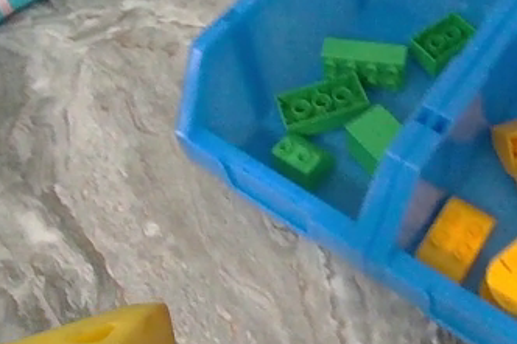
Q1. If the small green brick at column 439, row 41 is going to bump into the small green cube at column 302, row 161 by moving sideways, it has to move which way in the picture, right or left?
a. right
b. left
A1. b. left

Q2. For a vector drawn from the small green brick at column 439, row 41 to the small green cube at column 302, row 161 in image coordinates, does its horizontal component point left or right?
a. right
b. left
A2. b. left

Q3. Of left or right, which half of the picture lacks the long green plastic brick at column 377, row 61?
a. right
b. left
A3. b. left

